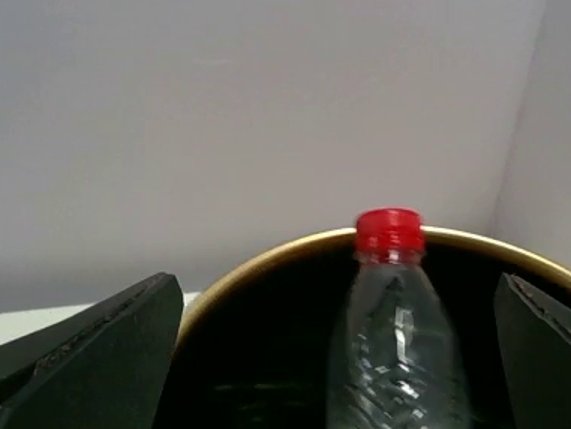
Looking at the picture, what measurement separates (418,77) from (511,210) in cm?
20.3

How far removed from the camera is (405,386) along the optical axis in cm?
23.9

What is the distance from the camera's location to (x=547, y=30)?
0.550m

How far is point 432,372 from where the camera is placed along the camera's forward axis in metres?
0.242

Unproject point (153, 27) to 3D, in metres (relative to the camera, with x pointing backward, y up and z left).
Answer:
(-0.513, 0.157, 0.109)

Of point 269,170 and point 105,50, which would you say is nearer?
point 105,50

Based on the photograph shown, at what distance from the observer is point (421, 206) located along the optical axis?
0.670m

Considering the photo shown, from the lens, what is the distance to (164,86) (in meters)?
0.544

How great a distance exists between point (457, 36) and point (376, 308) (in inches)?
15.27

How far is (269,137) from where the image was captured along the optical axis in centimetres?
58.9

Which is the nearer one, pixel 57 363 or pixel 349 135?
pixel 57 363

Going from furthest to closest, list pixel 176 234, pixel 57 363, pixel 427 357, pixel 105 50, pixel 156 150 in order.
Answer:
pixel 176 234 > pixel 156 150 > pixel 105 50 > pixel 427 357 > pixel 57 363

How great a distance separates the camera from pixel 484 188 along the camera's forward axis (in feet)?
2.192

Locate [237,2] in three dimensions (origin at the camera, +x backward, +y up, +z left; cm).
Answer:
(-50.9, 18.0, 3.9)

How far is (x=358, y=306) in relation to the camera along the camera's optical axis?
0.261 m

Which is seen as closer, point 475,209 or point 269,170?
point 269,170

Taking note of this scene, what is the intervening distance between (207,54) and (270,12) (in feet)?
0.219

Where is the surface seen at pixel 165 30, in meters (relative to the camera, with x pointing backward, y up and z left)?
(-0.515, 0.155, 0.100)

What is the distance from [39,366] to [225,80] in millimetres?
478

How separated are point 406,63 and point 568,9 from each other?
0.514 ft

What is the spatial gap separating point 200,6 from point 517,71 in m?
0.321

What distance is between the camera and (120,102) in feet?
1.797

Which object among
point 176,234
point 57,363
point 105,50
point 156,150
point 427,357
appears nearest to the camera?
point 57,363
